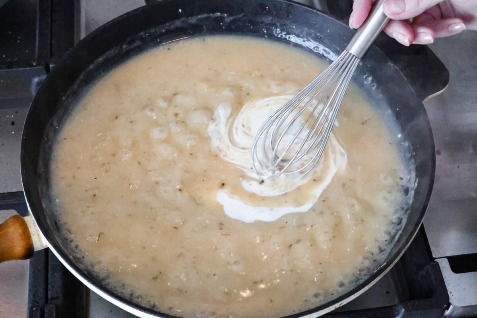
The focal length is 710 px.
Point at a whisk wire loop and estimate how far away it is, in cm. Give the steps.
Pixel: (291, 127)
Edge pixels: (262, 176), (355, 56)
Apparent span = √((355 − 262)² + (176 − 56)²) = 152 px
True span ≈ 10.5 cm
Depth = focal length × true span / apparent span = 710 × 10.5 / 152 = 49.0 cm
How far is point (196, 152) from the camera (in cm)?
50.0
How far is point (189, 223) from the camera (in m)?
0.472
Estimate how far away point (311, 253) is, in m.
0.465
